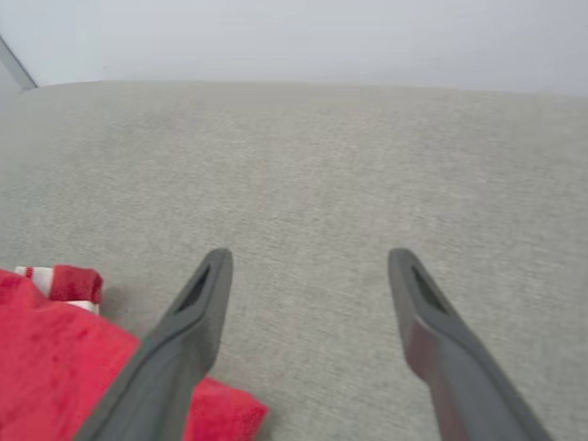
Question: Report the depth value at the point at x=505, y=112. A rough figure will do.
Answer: About 32cm

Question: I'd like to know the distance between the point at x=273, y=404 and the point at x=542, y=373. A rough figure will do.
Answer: About 13cm

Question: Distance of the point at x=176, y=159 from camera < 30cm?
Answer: No

